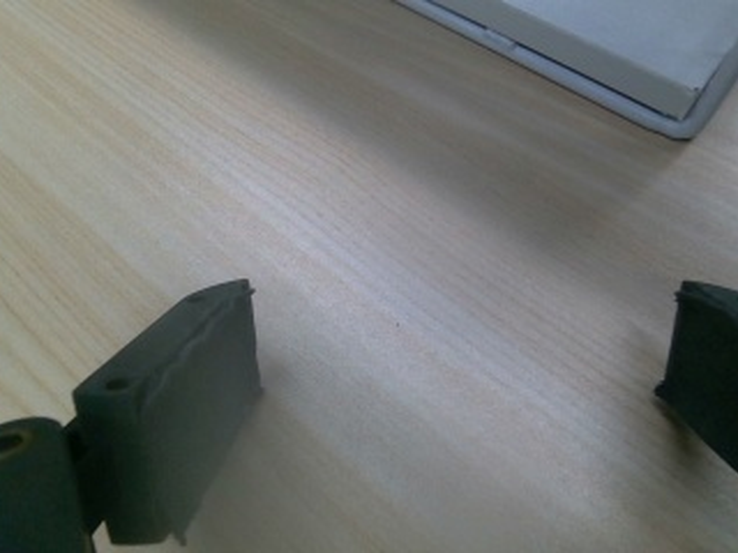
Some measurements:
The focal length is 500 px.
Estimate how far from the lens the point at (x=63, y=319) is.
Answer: The camera is separated from the point at (x=63, y=319) by 155 millimetres.
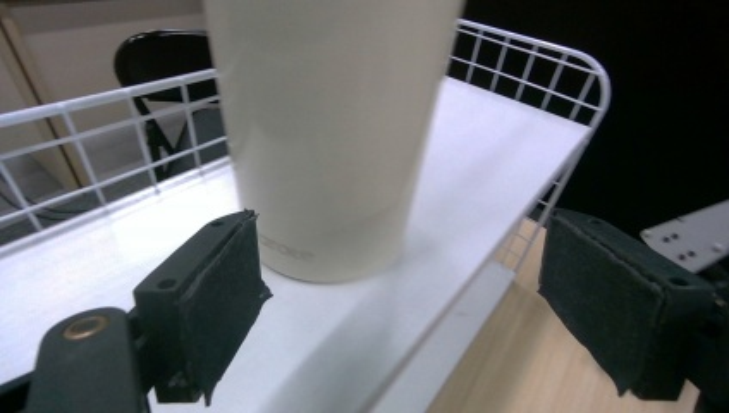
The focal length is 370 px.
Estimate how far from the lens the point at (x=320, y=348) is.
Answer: The camera is separated from the point at (x=320, y=348) by 138 millimetres.
